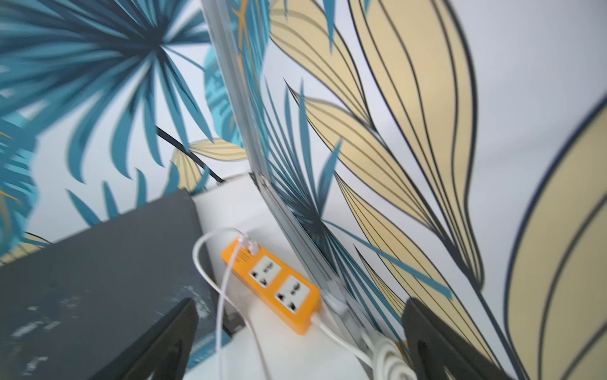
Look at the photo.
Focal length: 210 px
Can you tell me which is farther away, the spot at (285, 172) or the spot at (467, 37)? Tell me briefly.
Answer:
Probably the spot at (285, 172).
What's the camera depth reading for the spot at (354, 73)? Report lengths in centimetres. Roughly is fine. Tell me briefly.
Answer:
Close to 17 cm.
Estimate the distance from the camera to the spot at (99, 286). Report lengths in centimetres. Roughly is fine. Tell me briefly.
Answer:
Roughly 30 cm from the viewpoint.
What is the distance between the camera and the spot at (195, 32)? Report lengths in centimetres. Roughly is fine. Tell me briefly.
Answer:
Roughly 36 cm.
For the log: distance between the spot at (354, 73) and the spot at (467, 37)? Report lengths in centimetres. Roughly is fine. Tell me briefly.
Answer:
Somewhere around 8 cm.
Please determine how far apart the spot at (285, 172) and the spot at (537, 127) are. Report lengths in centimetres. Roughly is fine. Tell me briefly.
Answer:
Somewhere around 32 cm.
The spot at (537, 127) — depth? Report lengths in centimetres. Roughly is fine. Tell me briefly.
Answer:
Maybe 9 cm.
